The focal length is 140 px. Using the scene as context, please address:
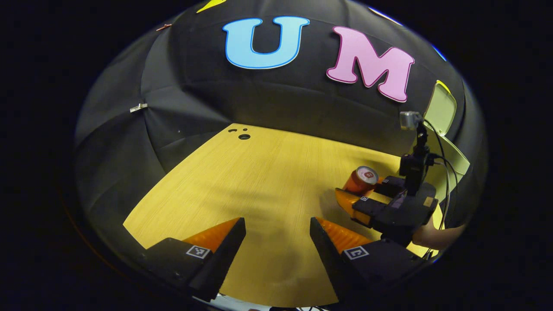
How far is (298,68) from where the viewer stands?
1.274ft

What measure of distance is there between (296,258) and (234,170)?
1.052 ft

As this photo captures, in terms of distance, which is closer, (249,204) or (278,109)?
(249,204)

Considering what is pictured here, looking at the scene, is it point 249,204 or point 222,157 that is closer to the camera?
point 249,204

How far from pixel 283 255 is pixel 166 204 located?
323 millimetres

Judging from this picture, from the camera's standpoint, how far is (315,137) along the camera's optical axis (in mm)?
622

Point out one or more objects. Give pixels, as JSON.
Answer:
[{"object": "garbage bin", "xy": [453, 157]}]

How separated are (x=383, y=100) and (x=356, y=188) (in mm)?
445

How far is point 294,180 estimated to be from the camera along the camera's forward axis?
40.0 centimetres

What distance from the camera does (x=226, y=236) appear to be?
0.102 metres

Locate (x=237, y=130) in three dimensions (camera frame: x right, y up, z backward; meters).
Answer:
(-0.189, 0.160, -0.632)

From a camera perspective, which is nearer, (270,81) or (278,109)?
(270,81)

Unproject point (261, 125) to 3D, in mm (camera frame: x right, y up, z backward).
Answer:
(-73, 183, -625)

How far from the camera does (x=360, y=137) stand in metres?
0.542

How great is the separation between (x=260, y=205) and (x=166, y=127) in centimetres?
61.7

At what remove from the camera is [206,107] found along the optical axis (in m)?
0.562

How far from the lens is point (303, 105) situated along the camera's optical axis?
19.72 inches

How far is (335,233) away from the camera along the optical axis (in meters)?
0.105
